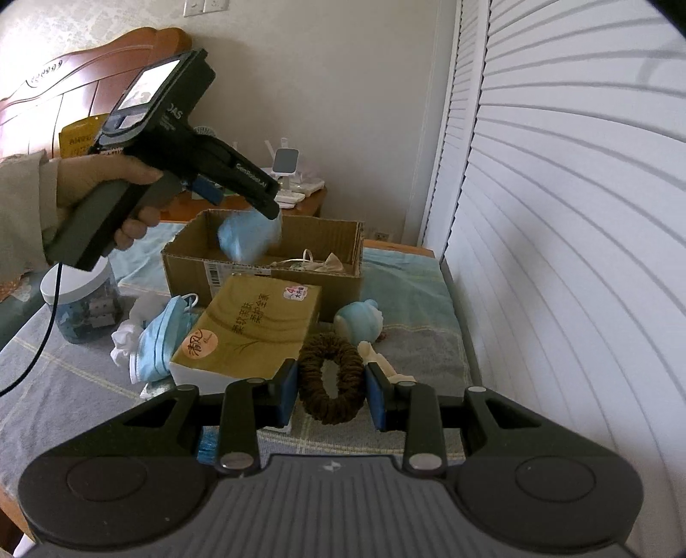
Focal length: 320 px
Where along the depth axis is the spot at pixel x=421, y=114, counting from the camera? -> 0.845m.
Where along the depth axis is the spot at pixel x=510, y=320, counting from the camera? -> 0.268m.
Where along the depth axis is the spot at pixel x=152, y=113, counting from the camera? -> 0.146m.
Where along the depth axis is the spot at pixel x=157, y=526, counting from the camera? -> 0.035m.
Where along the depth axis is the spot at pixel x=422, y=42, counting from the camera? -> 0.714m.
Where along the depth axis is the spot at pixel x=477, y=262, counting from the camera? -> 0.384m.
